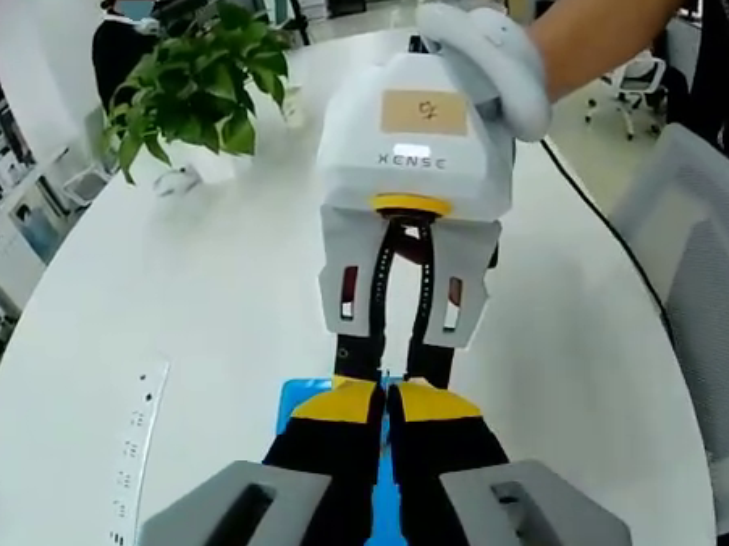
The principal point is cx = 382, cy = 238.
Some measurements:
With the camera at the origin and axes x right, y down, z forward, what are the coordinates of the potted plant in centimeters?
[-30.0, -20.8, 43.2]
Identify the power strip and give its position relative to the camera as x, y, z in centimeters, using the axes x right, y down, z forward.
[-30.0, 19.0, 31.9]
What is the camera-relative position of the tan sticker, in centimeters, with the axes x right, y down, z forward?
[0.8, -3.5, 9.6]
